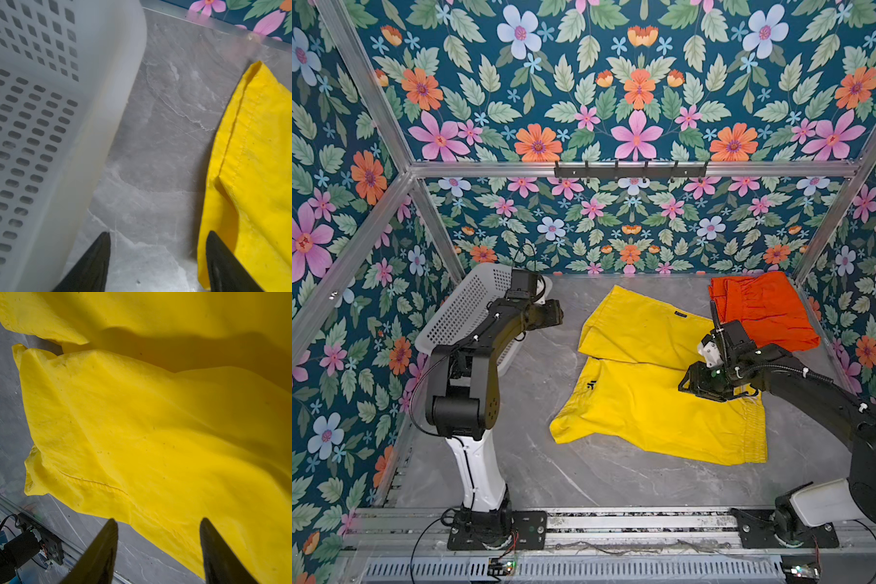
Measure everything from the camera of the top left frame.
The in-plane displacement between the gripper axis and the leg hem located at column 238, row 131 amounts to 115 mm right and 2 mm up.
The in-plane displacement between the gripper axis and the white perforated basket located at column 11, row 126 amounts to 136 mm left and 36 mm up.
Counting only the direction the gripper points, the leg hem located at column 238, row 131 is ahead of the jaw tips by 155 mm.
